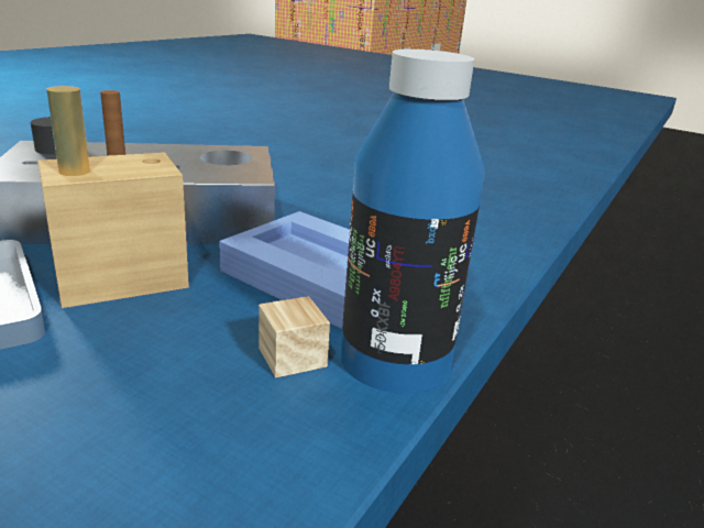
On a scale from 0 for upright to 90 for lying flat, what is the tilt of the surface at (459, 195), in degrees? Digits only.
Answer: 0
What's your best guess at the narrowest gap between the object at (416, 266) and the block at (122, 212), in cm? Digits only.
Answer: 9.6
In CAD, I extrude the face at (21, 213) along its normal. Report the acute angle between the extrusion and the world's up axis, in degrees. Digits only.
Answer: 90
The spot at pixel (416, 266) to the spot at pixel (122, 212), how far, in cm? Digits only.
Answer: 15.1
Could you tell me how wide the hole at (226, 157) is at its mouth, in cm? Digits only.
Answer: 3.5
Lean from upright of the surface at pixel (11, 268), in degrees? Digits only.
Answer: 90
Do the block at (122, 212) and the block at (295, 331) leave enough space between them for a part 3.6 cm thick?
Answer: yes
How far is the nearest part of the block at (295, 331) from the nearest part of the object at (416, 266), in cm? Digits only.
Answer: 0.8
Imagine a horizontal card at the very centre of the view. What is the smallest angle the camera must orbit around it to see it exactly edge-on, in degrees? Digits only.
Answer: 26
